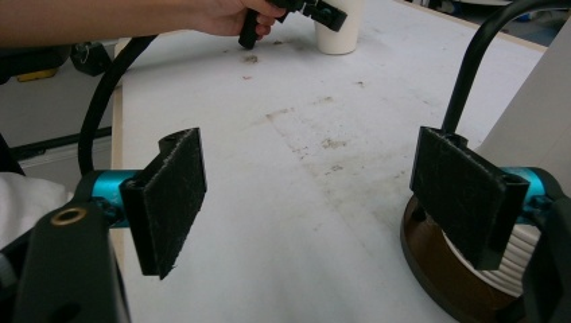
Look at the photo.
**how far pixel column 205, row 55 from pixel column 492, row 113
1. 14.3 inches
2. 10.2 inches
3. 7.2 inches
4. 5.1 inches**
1

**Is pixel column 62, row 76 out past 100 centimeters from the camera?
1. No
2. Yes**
2

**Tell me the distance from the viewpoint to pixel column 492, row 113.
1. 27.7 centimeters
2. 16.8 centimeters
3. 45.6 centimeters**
1

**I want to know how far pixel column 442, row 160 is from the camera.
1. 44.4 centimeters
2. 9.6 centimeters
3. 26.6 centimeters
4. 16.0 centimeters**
2

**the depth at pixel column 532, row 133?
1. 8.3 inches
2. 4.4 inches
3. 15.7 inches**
2

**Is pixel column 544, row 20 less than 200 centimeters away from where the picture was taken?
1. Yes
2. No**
2

